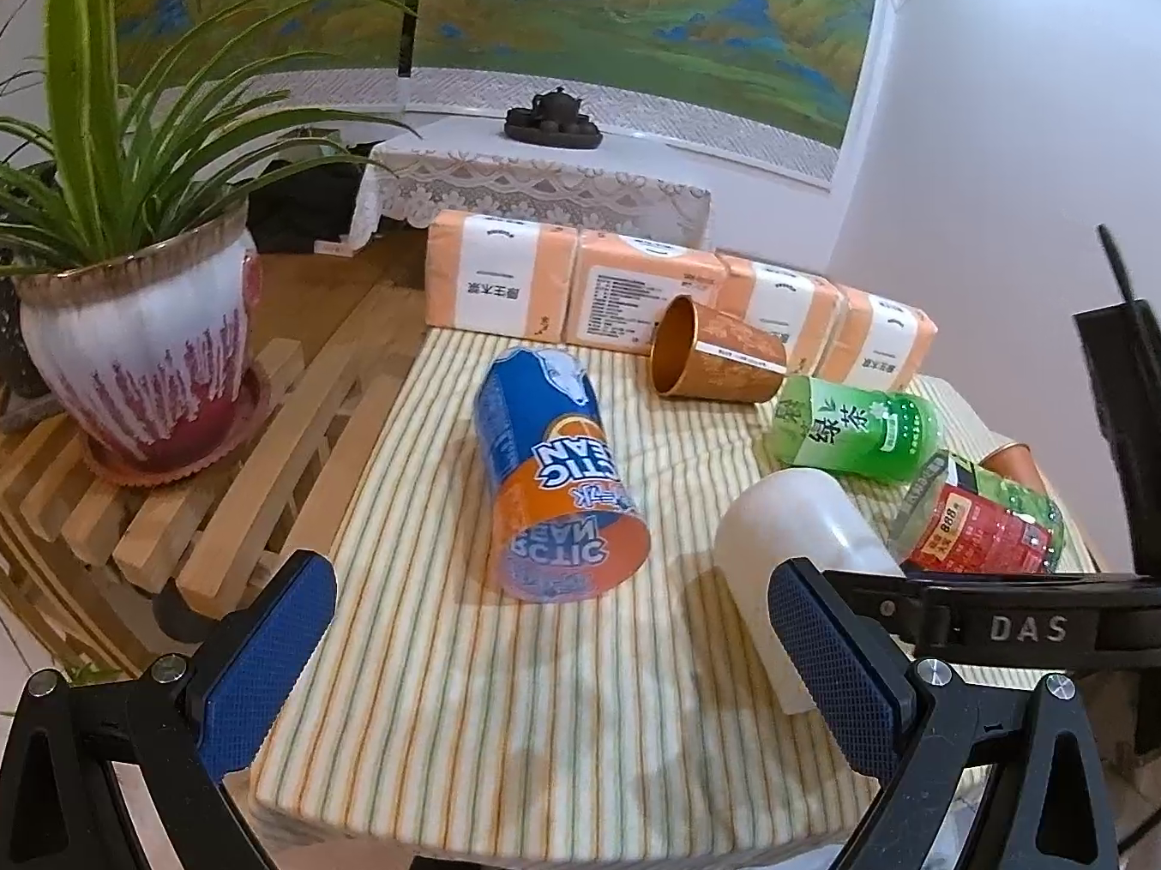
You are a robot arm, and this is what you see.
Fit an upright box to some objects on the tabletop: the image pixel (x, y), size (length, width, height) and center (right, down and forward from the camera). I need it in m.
1. blue orange plastic cup: [567, 526], [0.109, 0.063, 0.065], [-0.015, 0.020, 0.253] m

